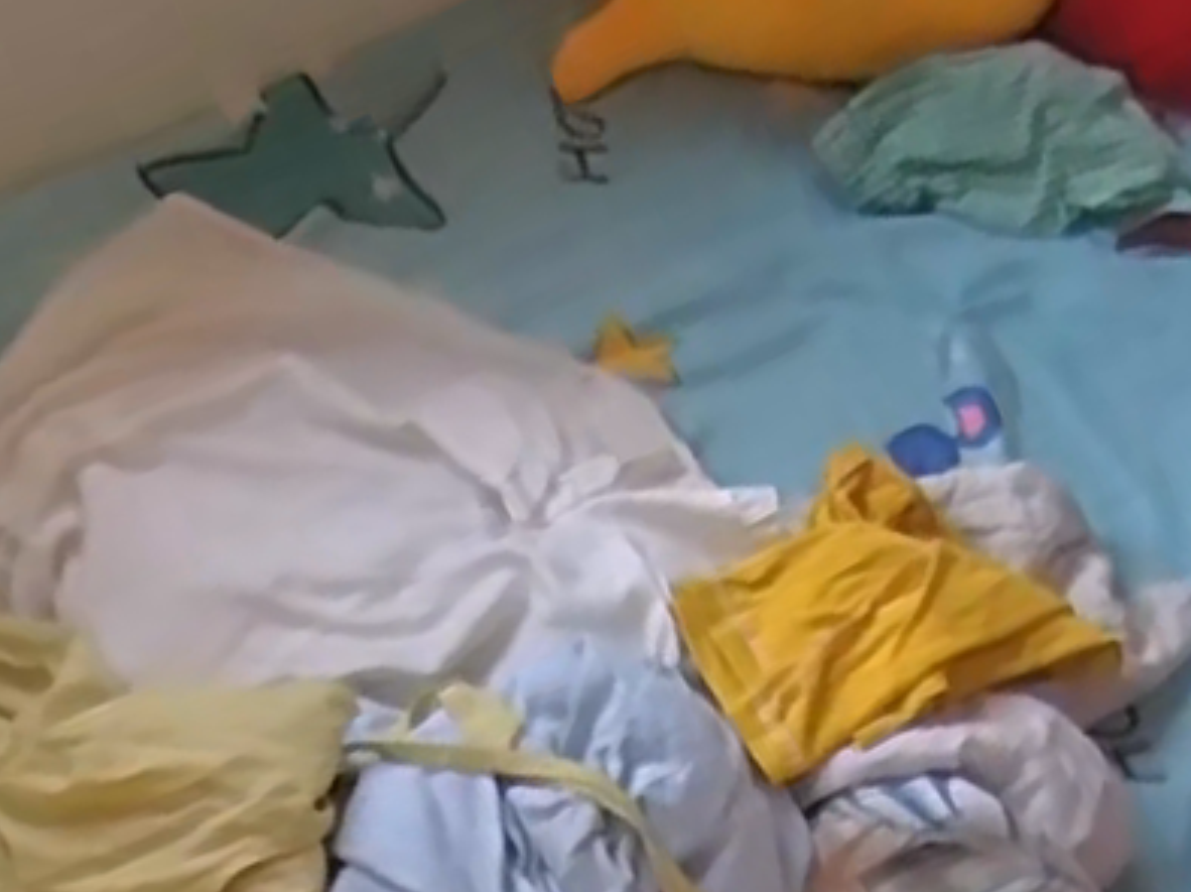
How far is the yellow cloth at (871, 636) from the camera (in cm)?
91.5
